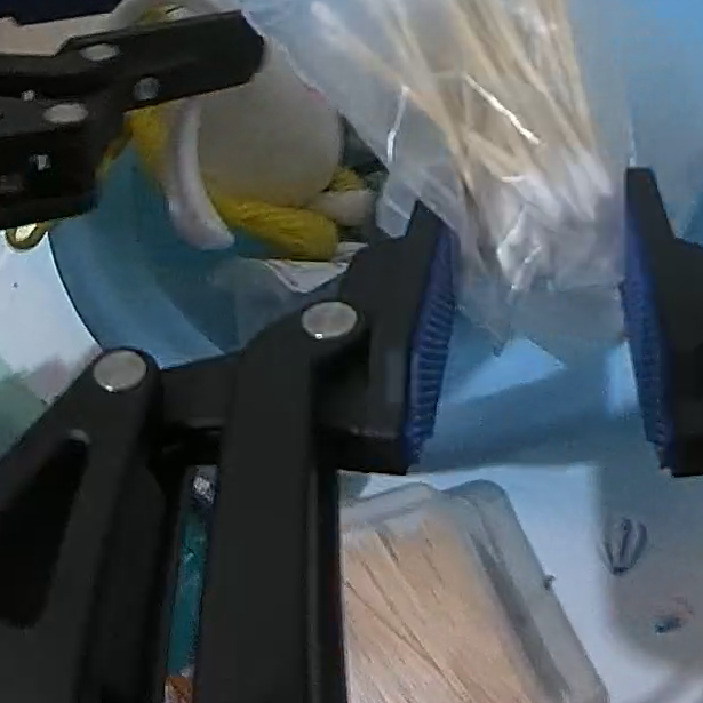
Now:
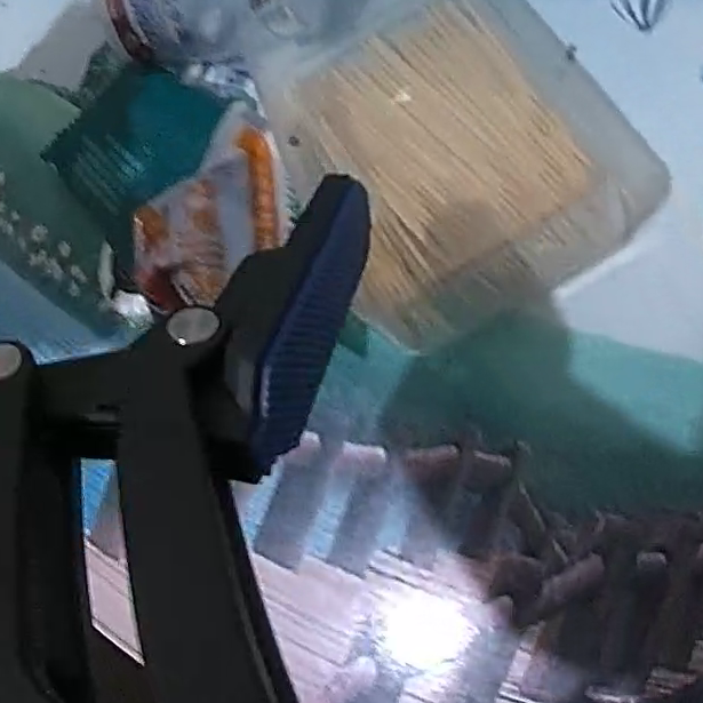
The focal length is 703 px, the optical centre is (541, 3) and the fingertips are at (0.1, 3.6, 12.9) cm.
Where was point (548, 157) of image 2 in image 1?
[509, 686]
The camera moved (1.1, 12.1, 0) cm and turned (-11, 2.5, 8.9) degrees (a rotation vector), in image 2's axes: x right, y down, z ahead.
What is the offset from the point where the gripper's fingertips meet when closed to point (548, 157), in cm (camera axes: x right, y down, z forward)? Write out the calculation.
In image 1: (509, 686)
Lens distortion: too large to triangulate
Depth ~ 15.2 cm
Right of the camera = (x - centre x) * depth / focal length = (548 - 541) * 15.2 / 703 = 0.2 cm
Down from the camera = (y - centre y) * depth / focal length = (157 - 3) * 15.2 / 703 = 3.3 cm
Offset = (right, down, depth) - fingertips = (0.2, 3.3, 15.2) - (0.1, 3.6, 12.9) = (0.1, -0.3, 2.3) cm
Would the fingertips close on that exact spot? no
